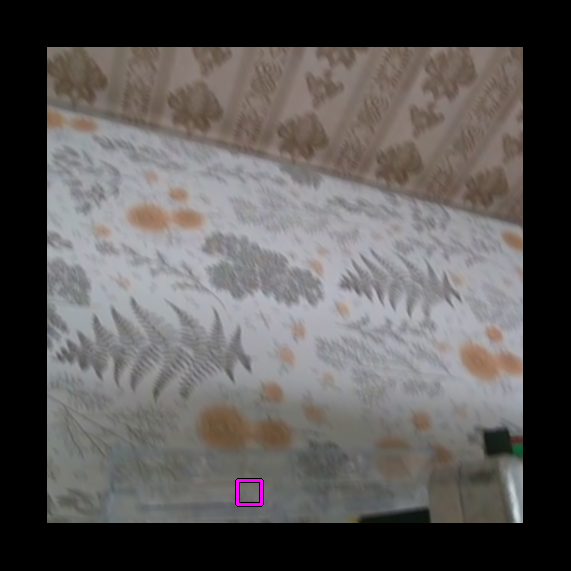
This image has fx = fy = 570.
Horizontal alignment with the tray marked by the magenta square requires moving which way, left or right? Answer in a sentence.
To grasp the tray marked by the magenta square, the jaws have to slide left.
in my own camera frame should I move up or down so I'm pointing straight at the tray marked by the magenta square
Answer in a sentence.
Pointing the TCP at the tray marked by the magenta square means moving it in the image down.
